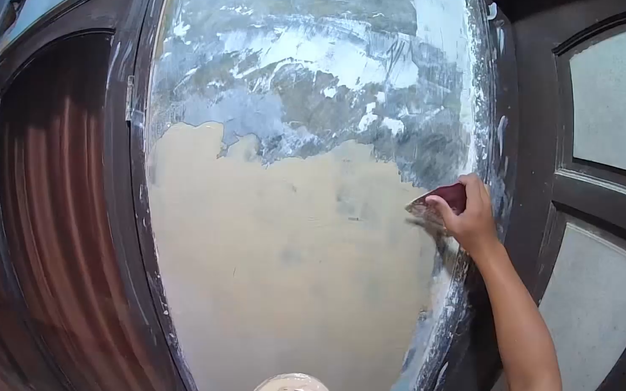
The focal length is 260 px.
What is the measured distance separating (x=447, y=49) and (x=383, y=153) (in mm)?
250

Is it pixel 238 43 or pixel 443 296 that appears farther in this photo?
pixel 443 296

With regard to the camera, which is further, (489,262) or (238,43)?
(238,43)

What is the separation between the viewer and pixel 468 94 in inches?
15.84

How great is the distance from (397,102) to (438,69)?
113mm

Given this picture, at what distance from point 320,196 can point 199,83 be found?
273 mm

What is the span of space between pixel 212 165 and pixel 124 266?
29.7cm

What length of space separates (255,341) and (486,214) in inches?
19.16

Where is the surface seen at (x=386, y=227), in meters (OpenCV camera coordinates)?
(0.128, 0.056, 0.440)

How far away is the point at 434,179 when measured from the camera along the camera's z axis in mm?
429

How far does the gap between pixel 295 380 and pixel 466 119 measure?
0.57 metres

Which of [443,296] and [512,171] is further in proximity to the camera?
[443,296]

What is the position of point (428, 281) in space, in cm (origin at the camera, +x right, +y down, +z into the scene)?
(23.4, 17.1, 46.8)

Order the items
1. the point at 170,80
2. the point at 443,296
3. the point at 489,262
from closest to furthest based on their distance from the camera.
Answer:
1. the point at 489,262
2. the point at 170,80
3. the point at 443,296

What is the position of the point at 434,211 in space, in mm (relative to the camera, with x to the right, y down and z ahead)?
(206, 24, 407)

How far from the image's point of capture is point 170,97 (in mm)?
357

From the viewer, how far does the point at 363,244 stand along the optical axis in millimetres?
442

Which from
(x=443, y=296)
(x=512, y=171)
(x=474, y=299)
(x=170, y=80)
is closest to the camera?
(x=170, y=80)

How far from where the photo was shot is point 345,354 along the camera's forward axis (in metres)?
0.49

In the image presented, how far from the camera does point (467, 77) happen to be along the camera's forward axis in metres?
0.40

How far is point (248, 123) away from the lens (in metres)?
0.38

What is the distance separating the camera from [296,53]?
1.199ft

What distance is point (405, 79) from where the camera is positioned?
39.0cm
